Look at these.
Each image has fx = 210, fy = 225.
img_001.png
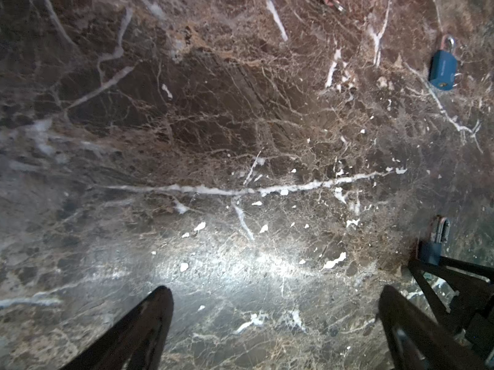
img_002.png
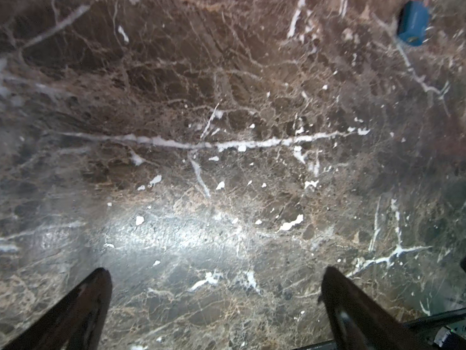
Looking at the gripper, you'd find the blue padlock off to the right in this shot.
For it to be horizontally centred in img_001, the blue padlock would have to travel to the left.
